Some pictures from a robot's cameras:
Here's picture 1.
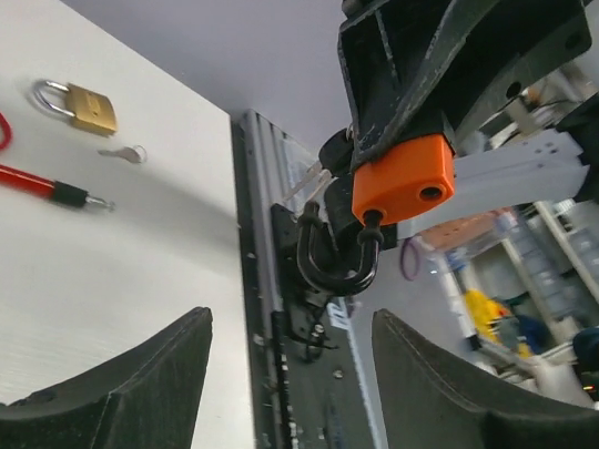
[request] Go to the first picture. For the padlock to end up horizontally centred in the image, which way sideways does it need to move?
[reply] Right
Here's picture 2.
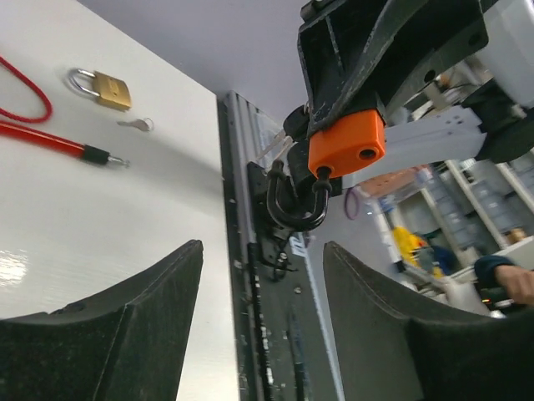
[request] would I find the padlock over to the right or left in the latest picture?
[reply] Left
